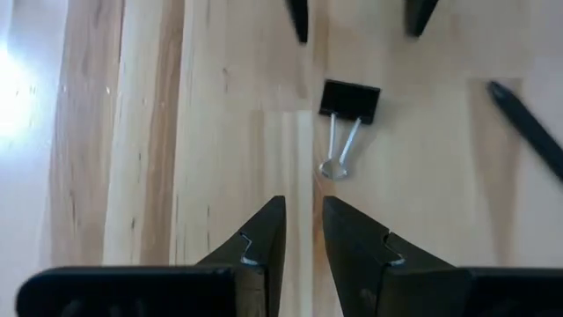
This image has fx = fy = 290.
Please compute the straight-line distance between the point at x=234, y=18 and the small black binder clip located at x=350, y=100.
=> About 9.8cm, straight-line.
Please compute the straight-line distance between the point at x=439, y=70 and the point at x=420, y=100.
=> About 2.3cm, straight-line.
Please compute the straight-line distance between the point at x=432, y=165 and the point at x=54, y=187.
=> About 24.6cm, straight-line.
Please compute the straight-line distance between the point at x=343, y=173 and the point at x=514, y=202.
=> About 9.9cm, straight-line.
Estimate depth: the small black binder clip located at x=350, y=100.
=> It's about 17.7cm away.
